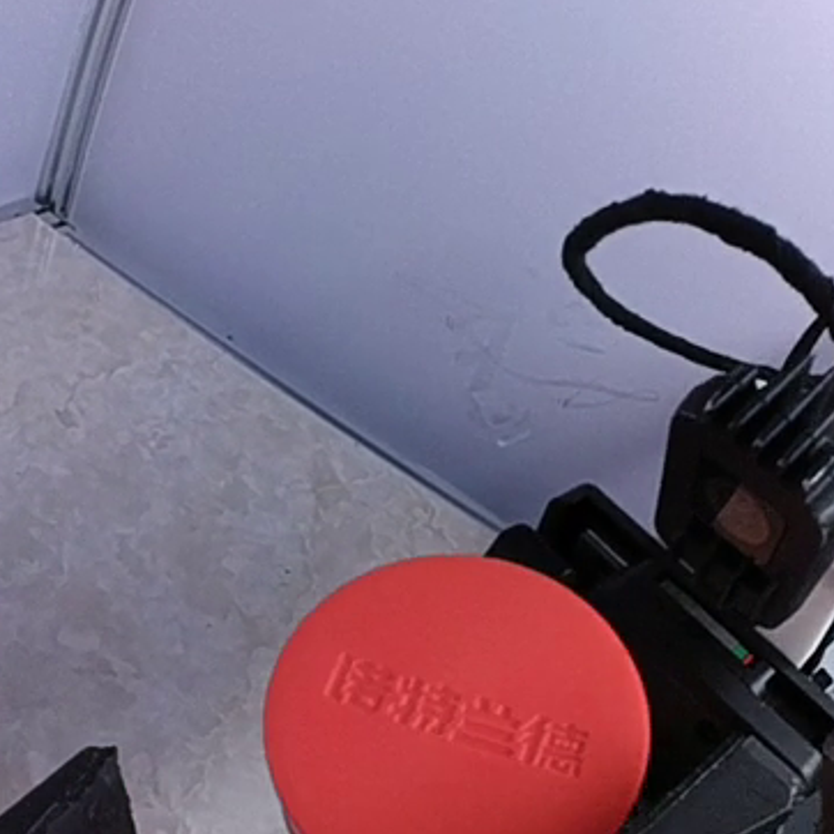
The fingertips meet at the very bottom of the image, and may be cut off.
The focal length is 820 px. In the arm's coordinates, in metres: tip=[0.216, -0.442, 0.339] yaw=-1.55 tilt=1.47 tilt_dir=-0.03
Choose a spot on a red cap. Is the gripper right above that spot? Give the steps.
Red cap: at (455, 715)
Where the gripper would land: (475, 795)
Gap right in the image ≈ -0.004 m
Gap up in the image ≈ 0.010 m
Image right, in the arm's axes = (cos(yaw), sin(yaw)) = (cos(-1.55), sin(-1.55)) = (0.021, -1.000)
Image up, in the arm's axes = (-sin(yaw), cos(yaw)) = (1.000, 0.021)
Move = gap right × image right + gap up × image up = -0.004 × (0.021, -1.000) + 0.010 × (1.000, 0.021) = (0.010, 0.004) m
New position = tip + move = (0.216, -0.442) + (0.010, 0.004) = (0.226, -0.438) m
Distance to move = √(0.010² + 0.004²) = 0.011 m
Lined up (within 0.02 m)? 0.011 < 0.02, so yes
